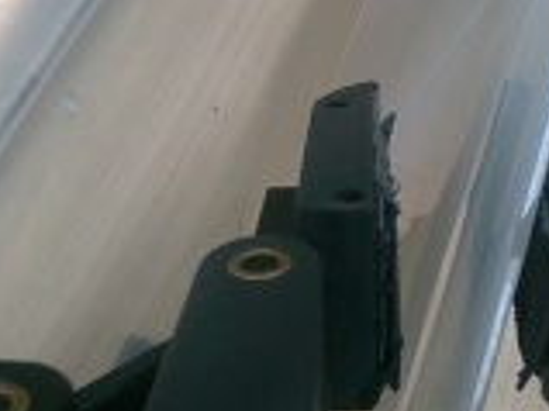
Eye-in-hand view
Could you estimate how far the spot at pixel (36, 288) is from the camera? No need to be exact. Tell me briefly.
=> Its depth is about 16 centimeters.
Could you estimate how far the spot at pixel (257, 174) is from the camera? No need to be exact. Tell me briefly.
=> Its depth is about 18 centimeters.
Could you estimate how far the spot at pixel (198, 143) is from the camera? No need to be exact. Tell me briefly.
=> Its depth is about 18 centimeters.
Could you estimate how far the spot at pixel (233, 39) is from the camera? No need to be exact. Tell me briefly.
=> Its depth is about 19 centimeters.
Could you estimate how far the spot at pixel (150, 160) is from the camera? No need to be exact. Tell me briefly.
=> Its depth is about 17 centimeters.
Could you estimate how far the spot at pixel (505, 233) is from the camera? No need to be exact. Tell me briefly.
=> Its depth is about 8 centimeters.
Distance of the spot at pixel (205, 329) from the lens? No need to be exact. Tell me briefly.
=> 7 centimeters from the camera.
